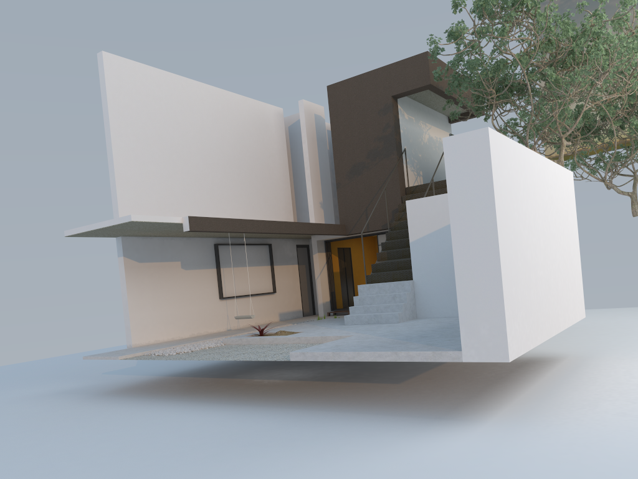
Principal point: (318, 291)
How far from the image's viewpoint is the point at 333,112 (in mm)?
13733

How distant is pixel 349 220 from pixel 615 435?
372 inches

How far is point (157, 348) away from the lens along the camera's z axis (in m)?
10.1

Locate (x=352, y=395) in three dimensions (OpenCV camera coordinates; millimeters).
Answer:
(468, 1454, 7730)

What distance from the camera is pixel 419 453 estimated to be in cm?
497

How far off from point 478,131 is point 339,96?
28.7 feet

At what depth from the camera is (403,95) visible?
1286 cm

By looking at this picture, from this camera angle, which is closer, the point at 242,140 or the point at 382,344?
the point at 382,344

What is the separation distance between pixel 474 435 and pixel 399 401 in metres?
1.80

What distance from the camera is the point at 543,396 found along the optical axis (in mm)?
6610

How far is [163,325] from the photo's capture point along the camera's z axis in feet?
37.5

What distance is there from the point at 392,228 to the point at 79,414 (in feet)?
24.0

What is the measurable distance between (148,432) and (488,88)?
832cm

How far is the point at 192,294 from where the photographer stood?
1213 cm

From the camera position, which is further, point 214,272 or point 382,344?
point 214,272

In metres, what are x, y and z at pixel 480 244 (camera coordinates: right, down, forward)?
(1.65, -0.48, 5.60)

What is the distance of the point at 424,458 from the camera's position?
4.82 m

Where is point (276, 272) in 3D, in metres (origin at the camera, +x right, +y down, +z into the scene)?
(-1.13, -0.49, 14.51)

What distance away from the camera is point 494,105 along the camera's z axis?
10626 mm

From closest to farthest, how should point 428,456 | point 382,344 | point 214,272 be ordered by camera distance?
point 428,456 < point 382,344 < point 214,272

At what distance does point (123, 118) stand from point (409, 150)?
6.58 m

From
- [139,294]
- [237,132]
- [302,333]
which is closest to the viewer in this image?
[302,333]
